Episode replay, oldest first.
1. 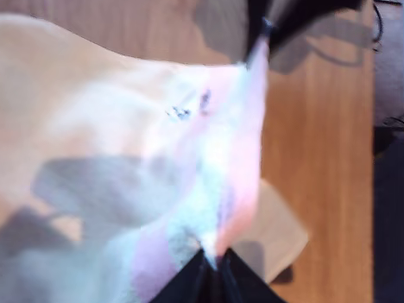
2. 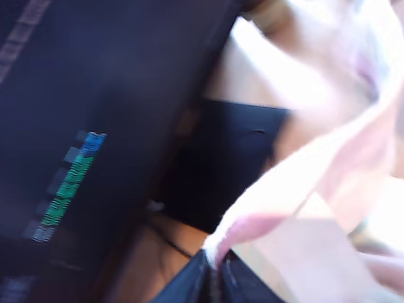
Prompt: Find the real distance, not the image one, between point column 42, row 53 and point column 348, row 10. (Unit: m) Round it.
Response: 0.39

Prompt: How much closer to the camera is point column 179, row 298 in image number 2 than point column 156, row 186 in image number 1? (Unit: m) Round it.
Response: 0.17

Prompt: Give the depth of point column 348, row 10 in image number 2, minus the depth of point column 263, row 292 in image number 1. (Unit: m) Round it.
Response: 0.42

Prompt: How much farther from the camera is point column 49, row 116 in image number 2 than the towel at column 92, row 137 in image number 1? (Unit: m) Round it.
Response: 0.05

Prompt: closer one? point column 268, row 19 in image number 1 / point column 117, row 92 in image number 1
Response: point column 268, row 19 in image number 1

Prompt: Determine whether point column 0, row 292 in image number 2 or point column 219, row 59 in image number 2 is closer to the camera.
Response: point column 0, row 292 in image number 2

